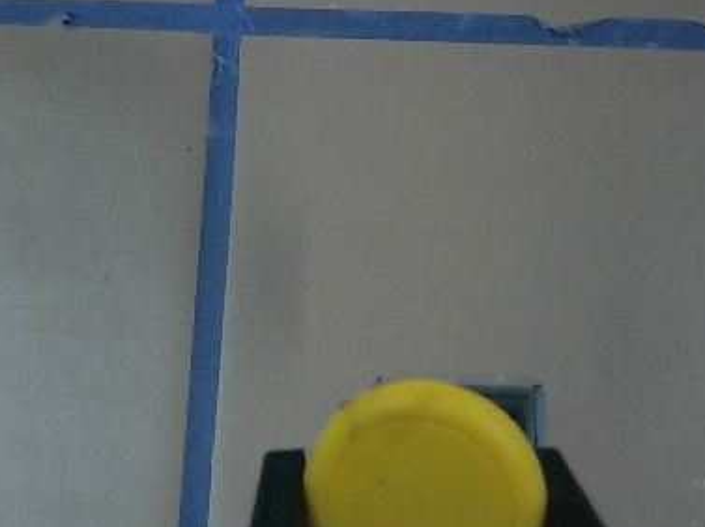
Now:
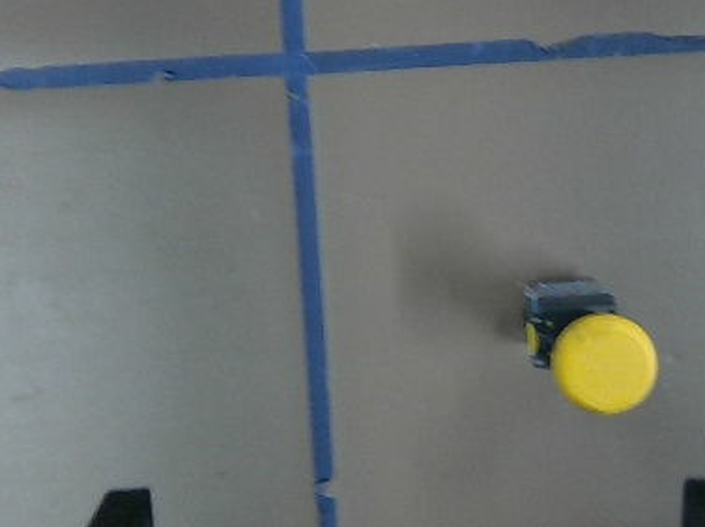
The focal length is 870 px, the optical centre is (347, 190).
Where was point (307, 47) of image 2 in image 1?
[246, 1]
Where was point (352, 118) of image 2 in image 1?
[292, 96]
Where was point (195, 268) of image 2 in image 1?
[62, 272]
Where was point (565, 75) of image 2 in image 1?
[579, 68]
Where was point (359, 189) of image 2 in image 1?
[291, 191]
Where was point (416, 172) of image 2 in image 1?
[367, 176]
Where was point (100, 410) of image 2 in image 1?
out of view
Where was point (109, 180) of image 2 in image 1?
out of view
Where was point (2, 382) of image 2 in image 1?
out of view
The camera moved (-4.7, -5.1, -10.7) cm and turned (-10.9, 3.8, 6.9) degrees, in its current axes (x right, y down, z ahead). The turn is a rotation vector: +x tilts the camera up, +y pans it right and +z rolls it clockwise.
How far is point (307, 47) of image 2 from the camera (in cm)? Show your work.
Match in image 1: (246, 1)
Lens distortion: small
Corrected for the turn = (246, 1) rotated by (10.9, -3.8, -6.9) degrees = (145, -166)
Shift in y = -166 - 47 = -213 px
Pixels from centre = -166 - 190 = -356 px
Depth = (focal length * move down - pixels from centre * move ahead) / shift = (870 * (-5.1) - (-356) * (-10.7)) / (-213) = (-4437 - 3809.2) / (-213) = -8246.2 / (-213) = 38.7 cm
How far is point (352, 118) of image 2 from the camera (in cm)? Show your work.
Match in image 1: (292, 96)
Lens distortion: small
Corrected for the turn = (292, 96) rotated by (10.9, -3.8, -6.9) degrees = (209, -67)
Shift in y = -67 - 118 = -185 px
Pixels from centre = -67 - 190 = -257 px
Depth = (focal length * move down - pixels from centre * move ahead) / shift = (870 * (-5.1) - (-257) * (-10.7)) / (-185) = (-4437 - 2749.9) / (-185) = -7186.9 / (-185) = 38.8 cm
